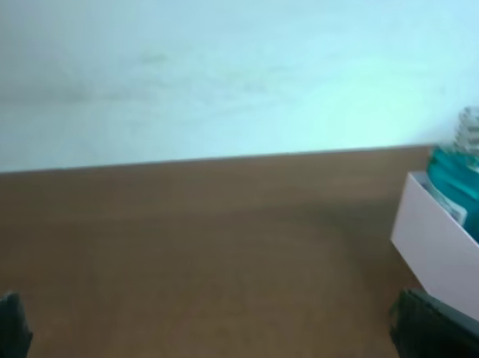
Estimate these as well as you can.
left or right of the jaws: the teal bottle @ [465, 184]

right

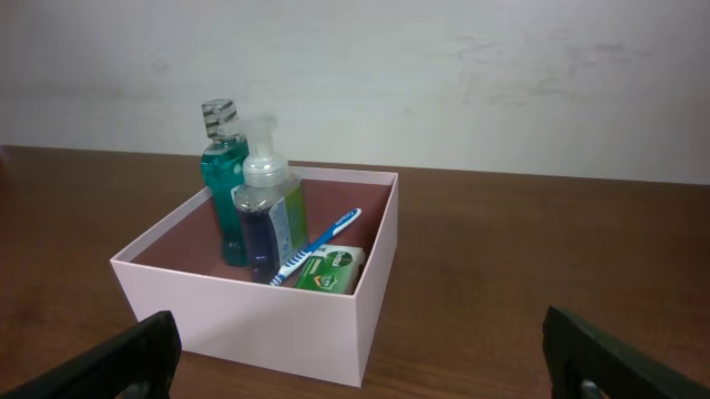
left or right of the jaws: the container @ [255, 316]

left

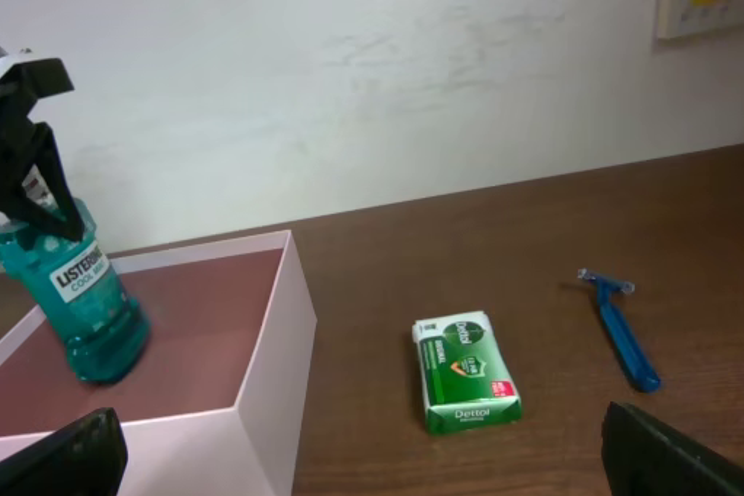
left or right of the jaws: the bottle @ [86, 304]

left

